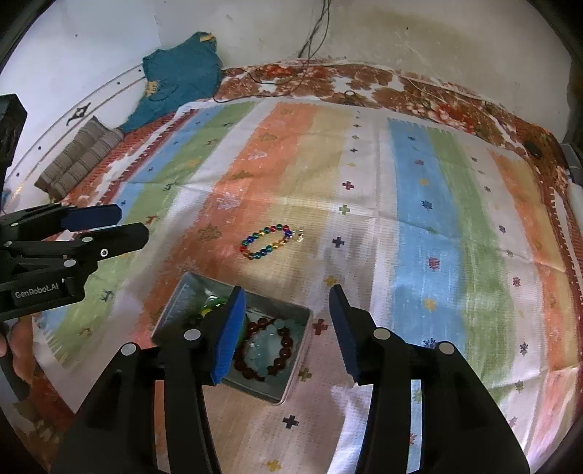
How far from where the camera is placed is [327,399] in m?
0.184

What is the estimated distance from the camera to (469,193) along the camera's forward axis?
34.1cm

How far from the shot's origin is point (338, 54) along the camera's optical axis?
664mm

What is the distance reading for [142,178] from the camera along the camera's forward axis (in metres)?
0.438

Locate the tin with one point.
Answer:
(295, 372)

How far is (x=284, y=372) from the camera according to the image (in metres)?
0.209

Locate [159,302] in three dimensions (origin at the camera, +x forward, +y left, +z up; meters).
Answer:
(0.257, 0.178, -0.087)

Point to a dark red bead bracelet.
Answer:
(283, 354)

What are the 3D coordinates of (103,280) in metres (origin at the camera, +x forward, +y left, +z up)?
(0.281, 0.324, -0.072)

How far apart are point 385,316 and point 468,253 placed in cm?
18.2

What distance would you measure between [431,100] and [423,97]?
29 millimetres

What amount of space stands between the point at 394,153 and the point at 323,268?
0.309 metres

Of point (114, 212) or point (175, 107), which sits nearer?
point (114, 212)

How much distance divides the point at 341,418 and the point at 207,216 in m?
0.339

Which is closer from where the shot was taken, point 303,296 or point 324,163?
point 303,296

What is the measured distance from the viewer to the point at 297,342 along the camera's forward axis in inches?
8.94

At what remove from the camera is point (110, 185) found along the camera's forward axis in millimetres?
452

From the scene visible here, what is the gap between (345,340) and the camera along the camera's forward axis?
0.284 feet

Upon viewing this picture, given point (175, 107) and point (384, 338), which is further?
point (175, 107)
